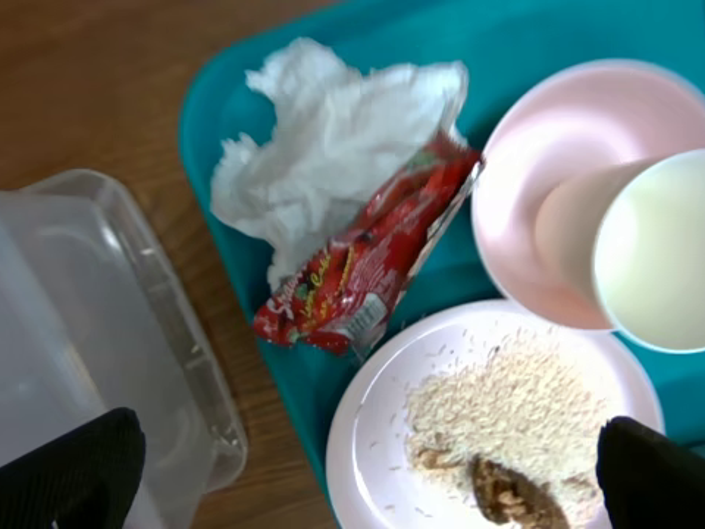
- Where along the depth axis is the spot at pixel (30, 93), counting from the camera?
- About 10 in
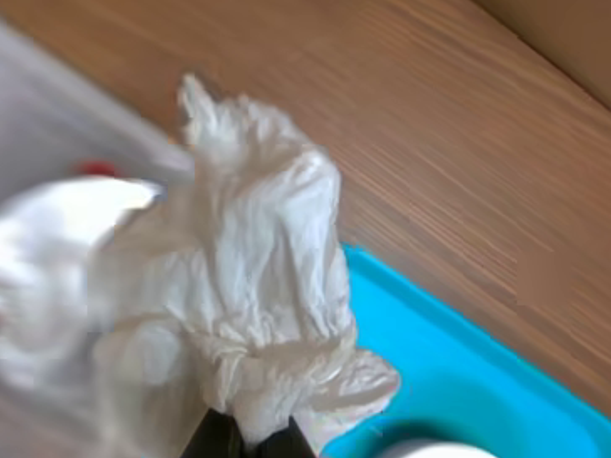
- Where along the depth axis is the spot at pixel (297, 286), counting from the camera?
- About 4 in
